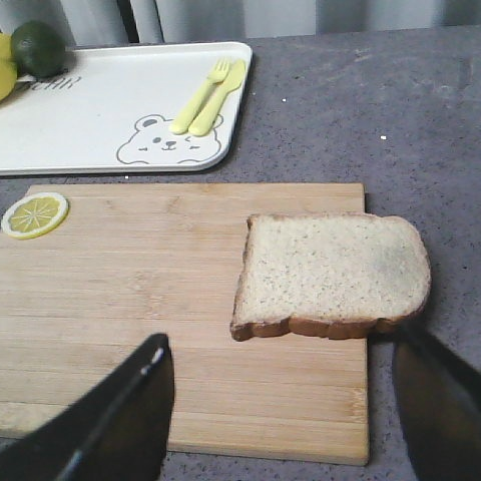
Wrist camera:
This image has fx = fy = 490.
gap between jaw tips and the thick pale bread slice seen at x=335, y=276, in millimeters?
I'd put it at 245 mm.
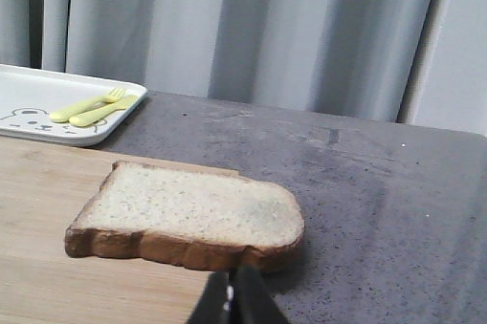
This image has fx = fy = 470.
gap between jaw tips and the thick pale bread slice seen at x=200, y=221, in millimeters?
I'd put it at 174 mm.
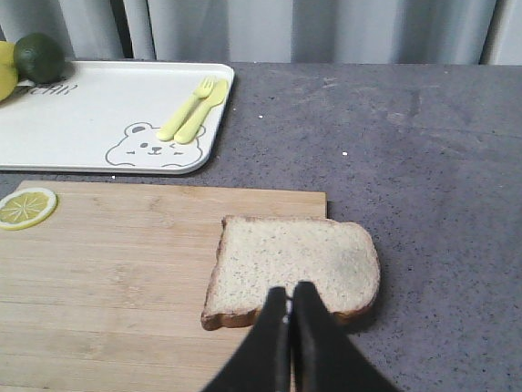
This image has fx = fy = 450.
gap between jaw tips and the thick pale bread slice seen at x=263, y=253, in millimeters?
I'd put it at 270 mm.
